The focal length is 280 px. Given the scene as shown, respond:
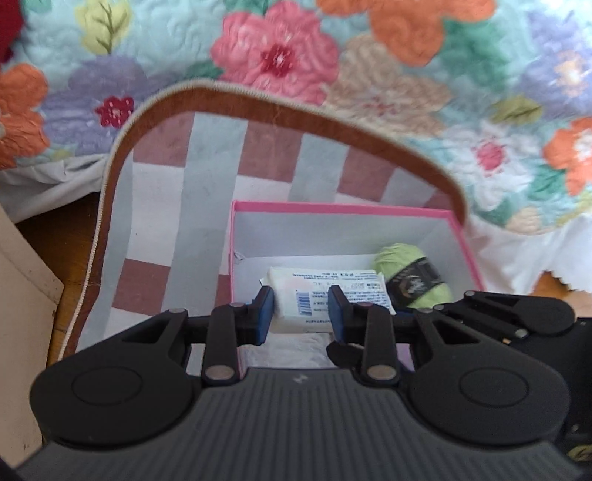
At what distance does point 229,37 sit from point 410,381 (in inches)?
12.43

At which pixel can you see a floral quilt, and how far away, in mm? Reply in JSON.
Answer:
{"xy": [370, 74], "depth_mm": 248}

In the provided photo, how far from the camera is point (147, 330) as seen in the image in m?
0.080

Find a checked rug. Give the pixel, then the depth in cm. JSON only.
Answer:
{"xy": [207, 192], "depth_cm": 32.0}

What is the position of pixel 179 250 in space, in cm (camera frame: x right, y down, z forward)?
(-15.2, 2.5, 33.2)

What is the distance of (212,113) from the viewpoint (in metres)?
0.283

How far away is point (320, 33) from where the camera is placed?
0.781ft

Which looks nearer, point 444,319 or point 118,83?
point 444,319

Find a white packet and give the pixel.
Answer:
[322, 291]

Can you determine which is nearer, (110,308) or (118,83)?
(118,83)

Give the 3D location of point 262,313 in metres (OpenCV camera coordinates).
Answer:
(-0.015, 0.035, 0.113)

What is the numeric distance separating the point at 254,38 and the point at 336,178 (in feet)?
0.683

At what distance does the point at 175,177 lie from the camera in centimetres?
30.1

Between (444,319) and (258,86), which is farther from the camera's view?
(258,86)

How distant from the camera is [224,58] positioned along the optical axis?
24.8 centimetres

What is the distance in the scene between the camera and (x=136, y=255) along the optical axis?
313mm

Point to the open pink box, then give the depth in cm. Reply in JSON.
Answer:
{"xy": [333, 208], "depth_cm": 29.4}

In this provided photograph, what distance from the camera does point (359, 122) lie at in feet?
1.058

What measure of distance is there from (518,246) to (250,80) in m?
0.464

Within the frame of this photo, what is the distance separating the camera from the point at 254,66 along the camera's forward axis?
0.277 m

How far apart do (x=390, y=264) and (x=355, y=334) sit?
0.795 ft
